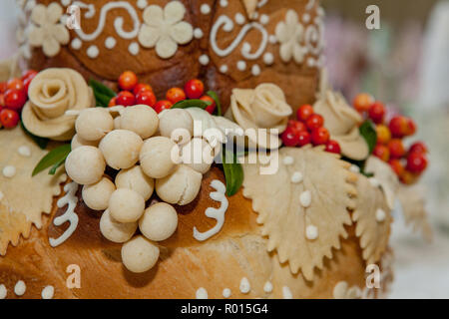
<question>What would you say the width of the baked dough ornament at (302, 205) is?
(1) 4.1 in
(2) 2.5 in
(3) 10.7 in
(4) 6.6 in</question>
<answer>(2) 2.5 in</answer>
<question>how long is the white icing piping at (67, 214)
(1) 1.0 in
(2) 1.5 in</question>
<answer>(2) 1.5 in</answer>
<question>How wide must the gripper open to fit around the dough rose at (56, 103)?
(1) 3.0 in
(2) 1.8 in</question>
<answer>(2) 1.8 in</answer>
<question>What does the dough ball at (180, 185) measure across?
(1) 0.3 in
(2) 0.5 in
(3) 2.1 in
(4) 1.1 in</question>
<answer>(4) 1.1 in</answer>
